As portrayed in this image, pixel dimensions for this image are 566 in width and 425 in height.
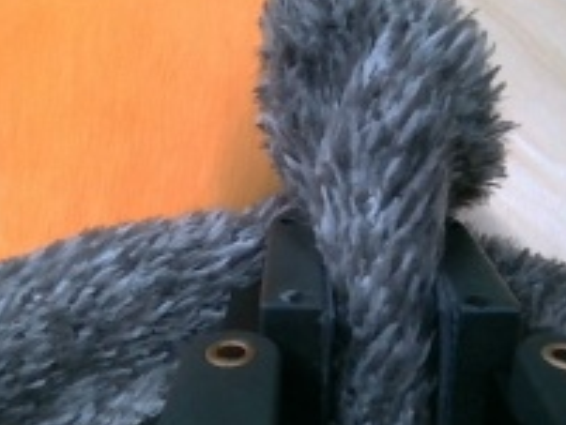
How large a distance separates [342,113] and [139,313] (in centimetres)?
4.1

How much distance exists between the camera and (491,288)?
0.076 m

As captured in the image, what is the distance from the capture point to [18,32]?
0.134 metres

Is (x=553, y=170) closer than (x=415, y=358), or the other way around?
(x=415, y=358)

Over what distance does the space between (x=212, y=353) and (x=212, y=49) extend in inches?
2.96

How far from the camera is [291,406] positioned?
0.074 m

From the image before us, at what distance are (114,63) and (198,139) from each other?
3.2 centimetres

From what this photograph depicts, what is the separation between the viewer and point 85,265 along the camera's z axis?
0.090 m

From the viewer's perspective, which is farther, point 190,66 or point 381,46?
point 190,66

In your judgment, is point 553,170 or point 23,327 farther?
point 553,170

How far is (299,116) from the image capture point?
0.084 meters

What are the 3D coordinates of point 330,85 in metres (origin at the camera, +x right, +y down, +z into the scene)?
(0.007, -0.017, 0.082)

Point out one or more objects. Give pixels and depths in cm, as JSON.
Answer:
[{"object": "grey fur", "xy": [381, 223], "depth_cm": 7.8}, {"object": "pumpkin", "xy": [97, 71], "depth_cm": 13.1}]

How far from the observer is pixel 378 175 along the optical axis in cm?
7.8

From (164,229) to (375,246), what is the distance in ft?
0.111

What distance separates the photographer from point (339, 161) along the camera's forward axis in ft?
0.263

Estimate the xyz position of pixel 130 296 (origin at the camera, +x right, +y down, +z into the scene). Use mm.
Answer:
(-22, 12, 89)

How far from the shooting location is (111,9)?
0.439 ft
